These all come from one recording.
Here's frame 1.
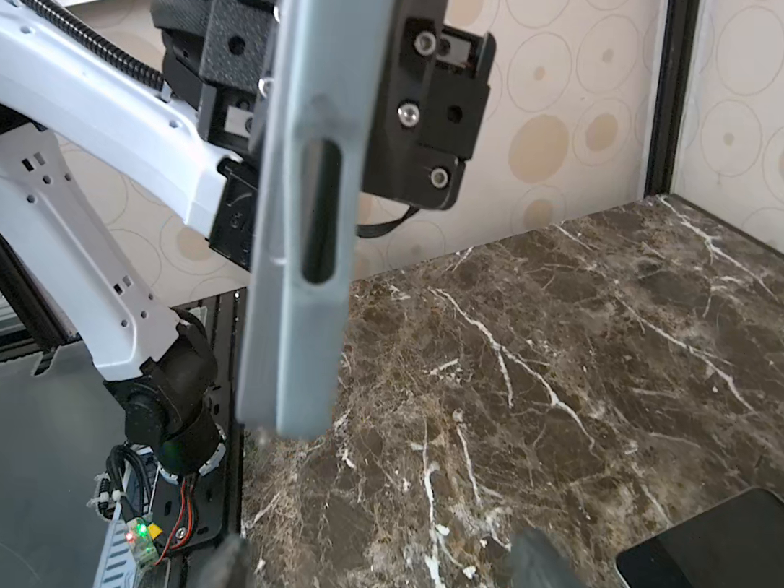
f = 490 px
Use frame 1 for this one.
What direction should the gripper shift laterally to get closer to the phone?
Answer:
Right
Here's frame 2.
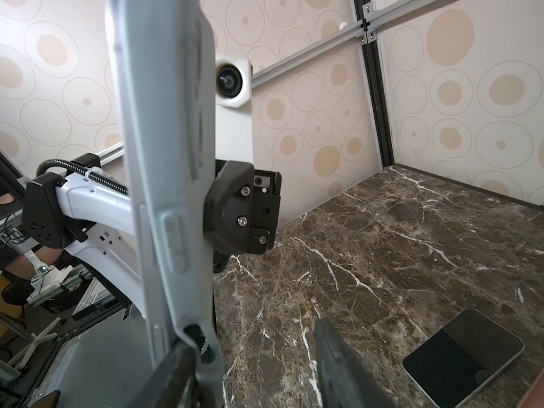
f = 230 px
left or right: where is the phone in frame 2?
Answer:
Right
